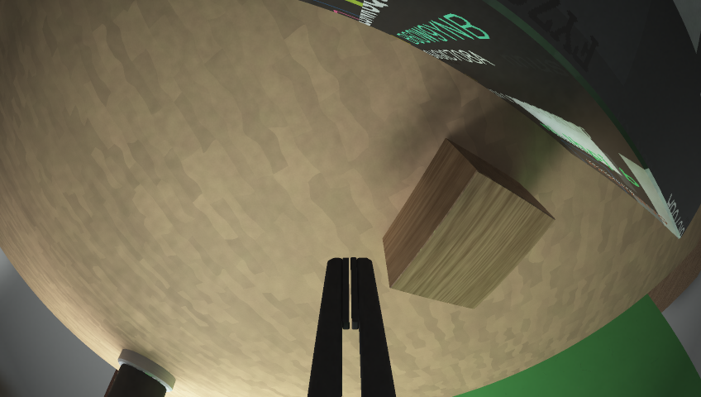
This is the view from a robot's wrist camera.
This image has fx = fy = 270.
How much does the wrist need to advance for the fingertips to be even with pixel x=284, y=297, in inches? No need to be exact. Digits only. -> 1
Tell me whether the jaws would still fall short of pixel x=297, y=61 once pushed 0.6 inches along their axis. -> Yes.
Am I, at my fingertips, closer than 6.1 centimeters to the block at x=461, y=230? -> Yes.
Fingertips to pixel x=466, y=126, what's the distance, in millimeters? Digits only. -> 74
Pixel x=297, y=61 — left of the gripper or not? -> Yes.
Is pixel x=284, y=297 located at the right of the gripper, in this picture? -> No.
